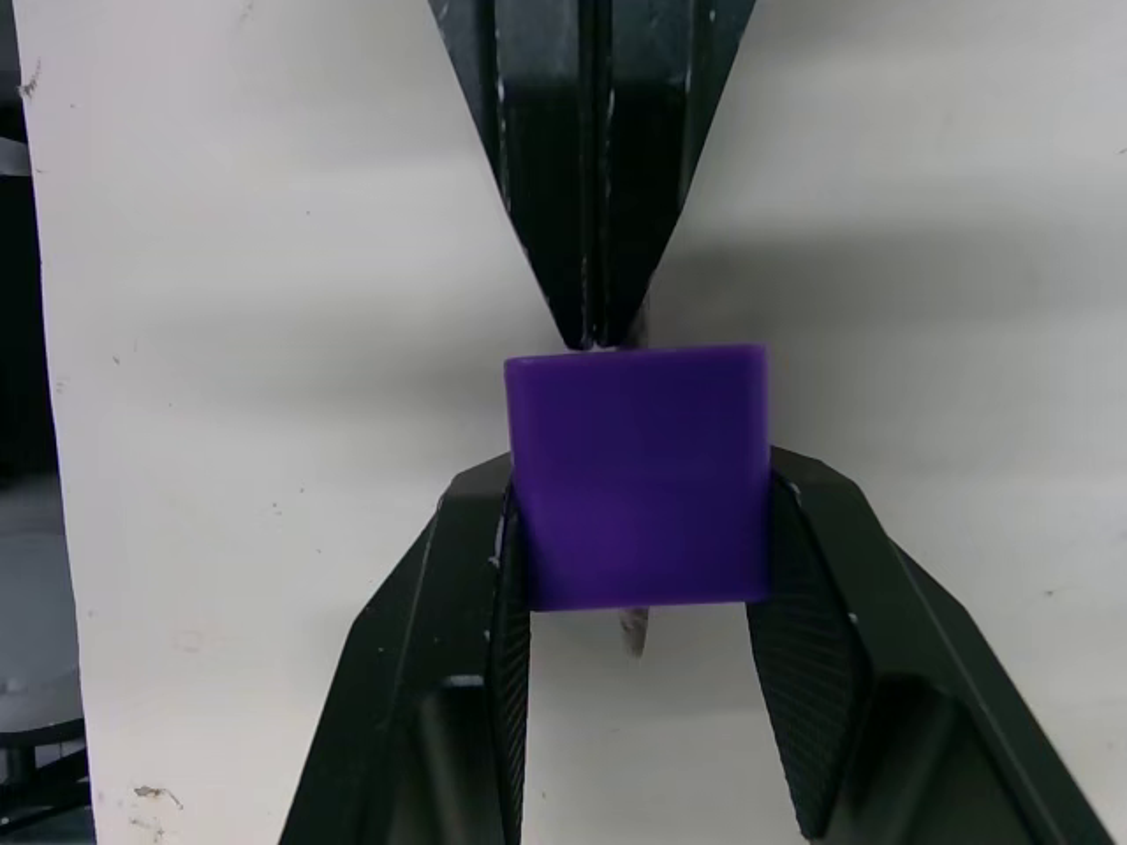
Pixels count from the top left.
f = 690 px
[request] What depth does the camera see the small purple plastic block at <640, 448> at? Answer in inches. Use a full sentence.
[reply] From the lens, the small purple plastic block at <640, 448> is about 3.0 inches away.
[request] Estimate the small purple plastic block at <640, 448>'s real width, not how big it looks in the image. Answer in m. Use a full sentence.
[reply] The small purple plastic block at <640, 448> measures 0.028 meters across.
